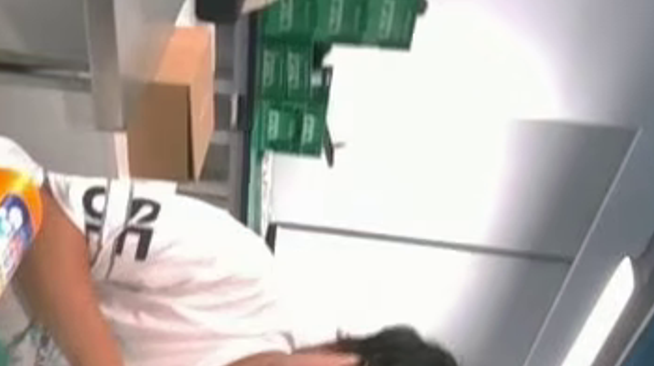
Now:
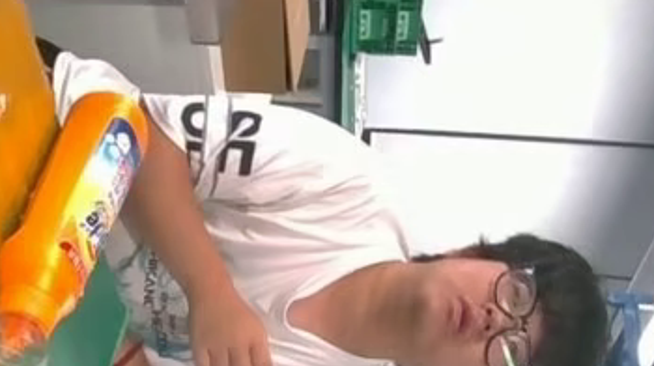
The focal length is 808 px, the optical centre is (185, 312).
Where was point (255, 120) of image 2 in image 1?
[154, 208]
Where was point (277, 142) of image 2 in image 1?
[173, 231]
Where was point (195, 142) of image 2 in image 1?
[94, 224]
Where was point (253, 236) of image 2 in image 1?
[144, 319]
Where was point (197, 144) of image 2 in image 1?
[96, 226]
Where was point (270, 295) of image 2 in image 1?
out of view
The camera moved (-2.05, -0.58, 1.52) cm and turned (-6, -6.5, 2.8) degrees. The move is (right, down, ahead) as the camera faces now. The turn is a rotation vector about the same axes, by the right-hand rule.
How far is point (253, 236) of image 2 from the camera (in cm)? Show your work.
In image 1: (144, 319)
Lens distortion: small
Corrected for the turn = (144, 319) rotated by (6, 6.5, -2.8) degrees = (234, 234)
Parallax in x = 234 − 253 = -19 px
Pixels from centre = 234 − 185 = 49 px
Depth = (focal length × move right − pixels from centre × move ahead) / parallax = (808 × (-2.05) − 49 × 1.52) / (-19) = (-1656.4 − 74.48) / (-19) = -1730.88 / (-19) = 91.1 cm
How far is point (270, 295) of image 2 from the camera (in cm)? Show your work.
In image 1: out of view, so can't triangulate
Depth ≈ 91.3 cm
